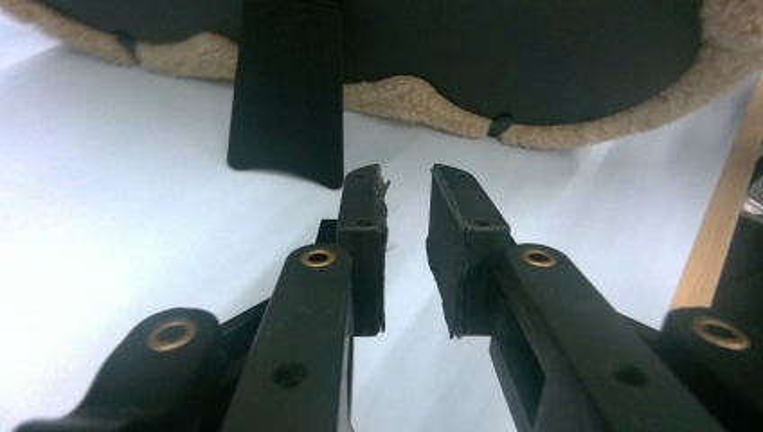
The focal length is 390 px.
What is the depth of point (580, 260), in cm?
17.7
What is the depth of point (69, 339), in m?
0.134
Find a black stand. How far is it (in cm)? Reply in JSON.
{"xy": [287, 89], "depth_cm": 17.6}
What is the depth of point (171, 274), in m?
0.150
